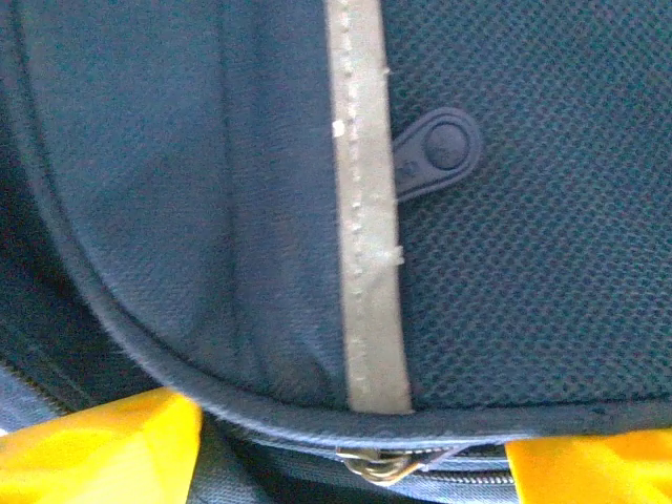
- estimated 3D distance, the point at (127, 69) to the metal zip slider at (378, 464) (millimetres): 100
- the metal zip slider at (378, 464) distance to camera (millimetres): 84
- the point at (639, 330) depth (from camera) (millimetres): 74
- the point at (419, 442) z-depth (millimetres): 67
